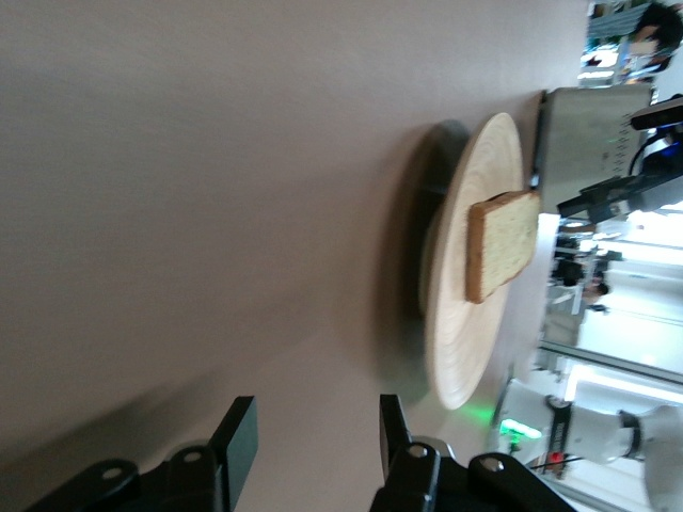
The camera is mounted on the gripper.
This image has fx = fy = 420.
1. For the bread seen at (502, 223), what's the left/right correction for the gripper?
Right 16.7 centimeters
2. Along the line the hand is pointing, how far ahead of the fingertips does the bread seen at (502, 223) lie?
25.6 centimeters
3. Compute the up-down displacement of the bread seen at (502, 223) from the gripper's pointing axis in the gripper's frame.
Up 7.7 centimeters
